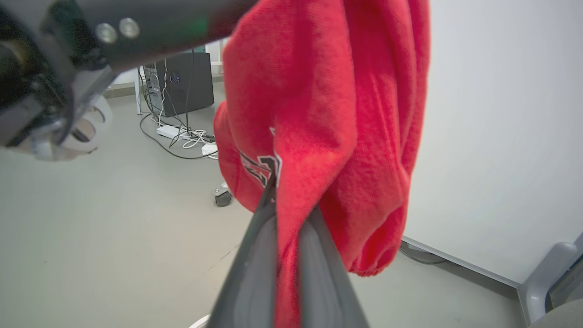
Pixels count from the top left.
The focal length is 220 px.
What depth would a depth sensor at the camera report for point (177, 256)? Give it in centimetres. No need to be exact. Reply in plain English. Its depth is about 67 cm.
What depth would a depth sensor at the camera report for point (147, 191)? Give it in centimetres. No need to be exact. Reply in plain English. Its depth is about 93 cm.
What depth would a depth sensor at the camera report for point (504, 40)? Give it in centimetres. No need to be exact. Reply in plain English. Its depth is about 40 cm.
